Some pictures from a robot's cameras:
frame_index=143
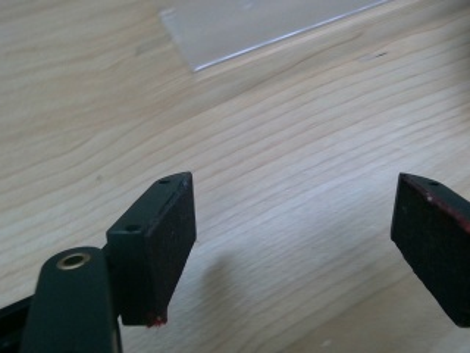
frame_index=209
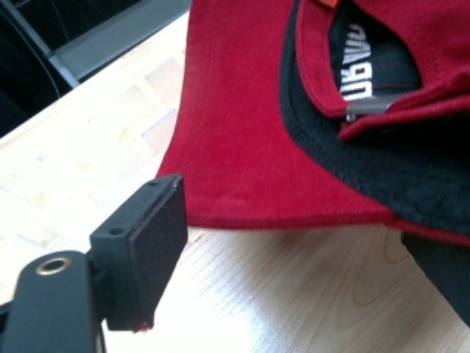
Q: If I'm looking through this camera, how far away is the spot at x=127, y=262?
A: 71 millimetres
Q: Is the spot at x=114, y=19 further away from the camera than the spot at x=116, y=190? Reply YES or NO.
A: YES
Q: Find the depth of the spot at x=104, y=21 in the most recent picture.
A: 1789 millimetres
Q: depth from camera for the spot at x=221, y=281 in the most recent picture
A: 199 millimetres
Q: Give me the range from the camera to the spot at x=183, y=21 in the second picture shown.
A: 500 millimetres
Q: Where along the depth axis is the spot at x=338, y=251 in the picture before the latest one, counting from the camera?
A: 112 millimetres
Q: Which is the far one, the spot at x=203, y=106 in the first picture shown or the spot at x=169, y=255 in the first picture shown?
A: The spot at x=203, y=106 in the first picture shown
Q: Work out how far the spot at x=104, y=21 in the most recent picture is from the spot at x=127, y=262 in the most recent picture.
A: 2037 millimetres
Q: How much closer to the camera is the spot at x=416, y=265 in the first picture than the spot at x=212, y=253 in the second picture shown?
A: 135 millimetres
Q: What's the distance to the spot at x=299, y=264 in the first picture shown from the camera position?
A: 112 millimetres
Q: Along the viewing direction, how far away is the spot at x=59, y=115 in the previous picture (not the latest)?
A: 170 millimetres
